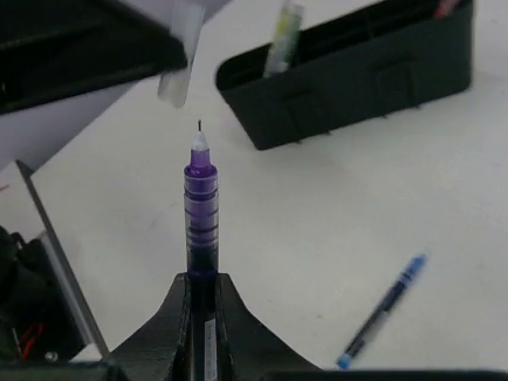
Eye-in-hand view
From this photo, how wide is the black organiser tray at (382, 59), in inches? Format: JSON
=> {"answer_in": 4.1}
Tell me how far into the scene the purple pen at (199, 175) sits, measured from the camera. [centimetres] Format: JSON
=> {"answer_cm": 12.4}
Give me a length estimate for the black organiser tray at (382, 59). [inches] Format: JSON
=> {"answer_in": 8.9}
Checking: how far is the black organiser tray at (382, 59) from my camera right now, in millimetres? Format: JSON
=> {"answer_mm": 417}
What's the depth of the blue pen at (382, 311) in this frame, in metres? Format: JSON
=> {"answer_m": 0.375}
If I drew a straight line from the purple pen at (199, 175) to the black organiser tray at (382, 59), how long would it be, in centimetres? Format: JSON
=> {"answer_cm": 36.0}
